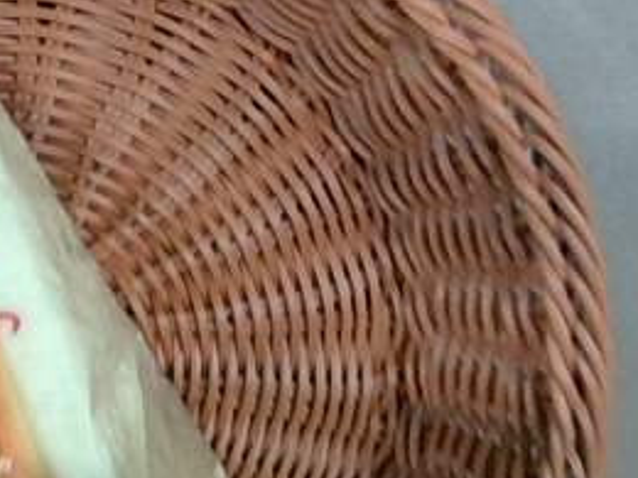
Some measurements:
Q1. Distance of the point at [263, 368] from camera < 650 millimetres? Yes or no?
A1. yes

Q2. what is distance of the basket located at [334, 177] to the camera
A2. 261 millimetres

